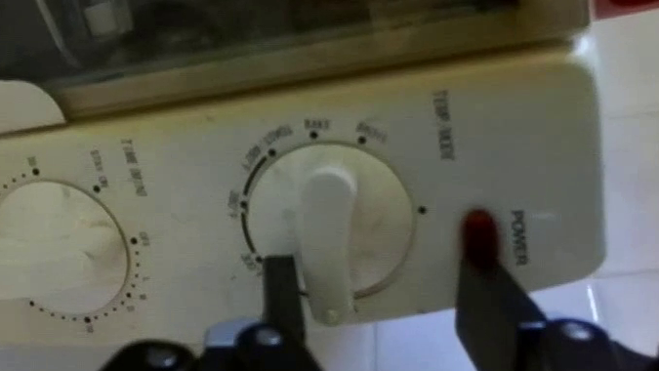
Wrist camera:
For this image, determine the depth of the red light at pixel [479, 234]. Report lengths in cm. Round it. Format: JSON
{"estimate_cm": 17}
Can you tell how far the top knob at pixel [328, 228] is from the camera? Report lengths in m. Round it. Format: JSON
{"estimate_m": 0.16}
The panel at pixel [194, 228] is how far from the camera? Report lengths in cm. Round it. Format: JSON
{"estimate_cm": 18}
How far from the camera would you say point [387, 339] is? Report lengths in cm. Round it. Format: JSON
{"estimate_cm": 37}
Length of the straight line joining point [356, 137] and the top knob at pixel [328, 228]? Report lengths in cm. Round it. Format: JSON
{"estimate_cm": 2}
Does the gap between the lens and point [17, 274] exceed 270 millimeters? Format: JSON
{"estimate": false}
